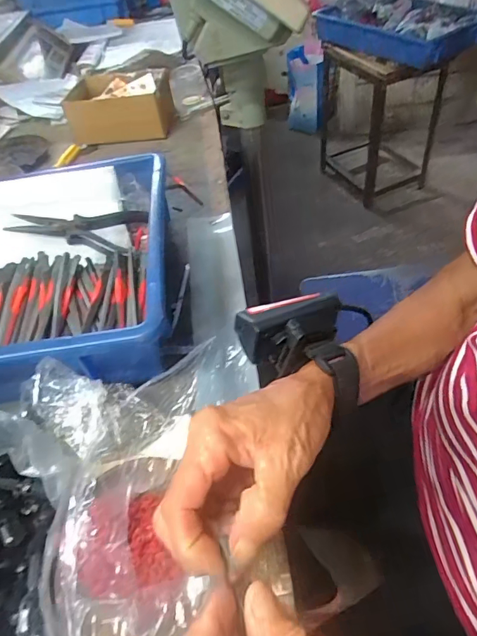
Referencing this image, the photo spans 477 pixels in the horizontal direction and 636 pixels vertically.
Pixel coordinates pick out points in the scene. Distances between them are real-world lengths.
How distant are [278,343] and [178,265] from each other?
0.226m

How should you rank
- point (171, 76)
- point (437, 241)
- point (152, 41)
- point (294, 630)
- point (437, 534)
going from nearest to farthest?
point (294, 630), point (437, 534), point (171, 76), point (152, 41), point (437, 241)

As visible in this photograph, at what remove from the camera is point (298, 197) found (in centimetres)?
150.0

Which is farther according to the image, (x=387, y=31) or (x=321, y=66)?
(x=321, y=66)

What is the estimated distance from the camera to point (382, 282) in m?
1.133

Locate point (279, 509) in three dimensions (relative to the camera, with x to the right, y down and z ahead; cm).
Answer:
(1.9, 8.7, 21.8)

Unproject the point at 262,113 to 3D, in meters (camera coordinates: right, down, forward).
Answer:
(0.035, -0.300, 0.650)

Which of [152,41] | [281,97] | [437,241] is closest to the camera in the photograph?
[152,41]

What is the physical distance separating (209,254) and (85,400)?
21.8cm

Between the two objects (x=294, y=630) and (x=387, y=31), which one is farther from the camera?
(x=387, y=31)

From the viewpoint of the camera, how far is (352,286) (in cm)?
114.4

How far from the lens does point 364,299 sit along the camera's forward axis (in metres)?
1.107

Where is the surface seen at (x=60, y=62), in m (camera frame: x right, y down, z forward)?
(-0.385, -0.552, 0.948)

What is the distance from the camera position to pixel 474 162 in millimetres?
1574

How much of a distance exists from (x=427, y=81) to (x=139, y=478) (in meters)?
1.814

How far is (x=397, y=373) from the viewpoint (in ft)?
1.072

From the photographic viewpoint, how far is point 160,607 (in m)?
0.270

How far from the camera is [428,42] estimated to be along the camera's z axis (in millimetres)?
1130

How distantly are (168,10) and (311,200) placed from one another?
0.709 meters

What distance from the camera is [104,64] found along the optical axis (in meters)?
0.950

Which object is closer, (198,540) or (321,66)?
(198,540)

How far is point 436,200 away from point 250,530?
5.045ft

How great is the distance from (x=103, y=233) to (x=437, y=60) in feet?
3.722
